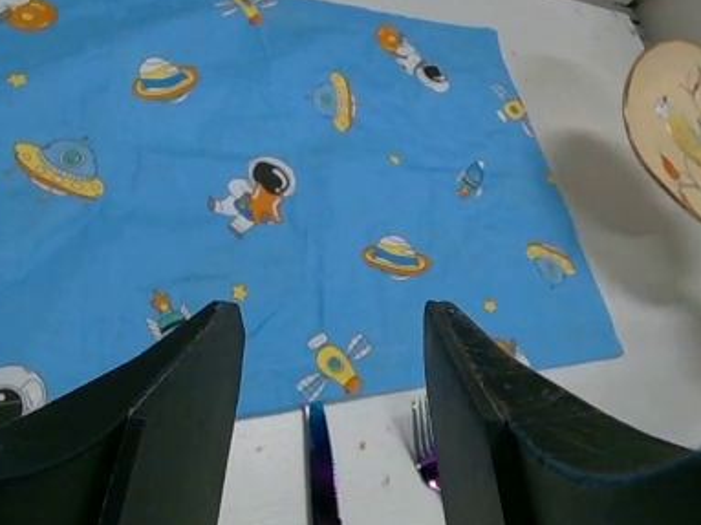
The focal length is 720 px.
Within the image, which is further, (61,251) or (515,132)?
(515,132)

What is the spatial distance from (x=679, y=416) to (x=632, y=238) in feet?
0.59

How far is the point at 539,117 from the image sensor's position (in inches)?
28.57

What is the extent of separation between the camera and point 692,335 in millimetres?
689

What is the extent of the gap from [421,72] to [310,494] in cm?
40.2

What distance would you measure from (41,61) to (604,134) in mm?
571

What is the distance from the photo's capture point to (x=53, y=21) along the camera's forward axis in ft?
1.60

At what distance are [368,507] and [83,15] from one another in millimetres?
388

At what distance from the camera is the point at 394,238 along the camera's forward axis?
0.55 metres

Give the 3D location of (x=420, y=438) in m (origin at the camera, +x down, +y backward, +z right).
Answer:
(0.117, -0.482, 0.047)

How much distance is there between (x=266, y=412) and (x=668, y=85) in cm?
49.7

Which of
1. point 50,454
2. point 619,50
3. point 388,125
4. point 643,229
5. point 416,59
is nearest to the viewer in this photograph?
point 50,454

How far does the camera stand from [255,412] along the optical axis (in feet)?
1.43

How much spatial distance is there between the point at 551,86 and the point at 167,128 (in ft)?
1.47

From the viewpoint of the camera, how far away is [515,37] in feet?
2.54

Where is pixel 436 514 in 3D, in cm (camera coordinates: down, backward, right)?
(16.2, -46.5, 5.5)

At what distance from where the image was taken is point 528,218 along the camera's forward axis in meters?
0.64

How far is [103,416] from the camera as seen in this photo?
8.6cm

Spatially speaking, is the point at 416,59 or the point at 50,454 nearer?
the point at 50,454

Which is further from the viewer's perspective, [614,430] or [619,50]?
[619,50]

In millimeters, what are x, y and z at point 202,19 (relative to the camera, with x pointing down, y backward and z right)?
(-191, -555, -116)

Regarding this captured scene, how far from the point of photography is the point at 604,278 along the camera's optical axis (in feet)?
2.16

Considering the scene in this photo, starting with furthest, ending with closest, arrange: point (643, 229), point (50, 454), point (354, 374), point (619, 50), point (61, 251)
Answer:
point (619, 50) → point (643, 229) → point (354, 374) → point (61, 251) → point (50, 454)
